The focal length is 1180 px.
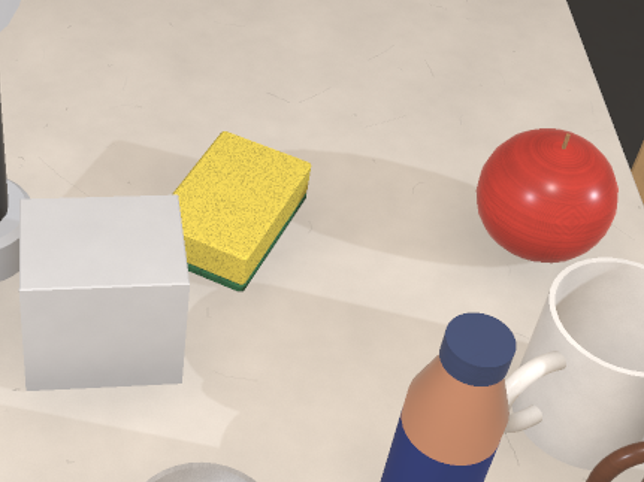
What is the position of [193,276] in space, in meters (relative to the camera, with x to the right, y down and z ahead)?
(-0.077, 0.022, 0.709)

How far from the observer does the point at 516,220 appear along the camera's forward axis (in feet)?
2.336

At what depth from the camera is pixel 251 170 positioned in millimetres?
736

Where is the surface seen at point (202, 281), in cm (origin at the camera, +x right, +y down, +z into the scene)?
(-7.2, 2.4, 70.7)

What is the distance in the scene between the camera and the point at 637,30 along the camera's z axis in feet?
7.815

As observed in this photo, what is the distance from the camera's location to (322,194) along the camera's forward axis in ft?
2.542

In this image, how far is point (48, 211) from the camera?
0.615 metres

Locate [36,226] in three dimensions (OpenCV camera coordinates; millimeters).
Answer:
(-148, -8, 606)

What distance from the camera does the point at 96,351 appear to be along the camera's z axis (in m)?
0.618

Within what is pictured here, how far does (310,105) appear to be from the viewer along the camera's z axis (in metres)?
0.839

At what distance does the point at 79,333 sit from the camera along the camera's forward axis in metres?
0.606

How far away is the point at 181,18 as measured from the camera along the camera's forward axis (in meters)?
0.894
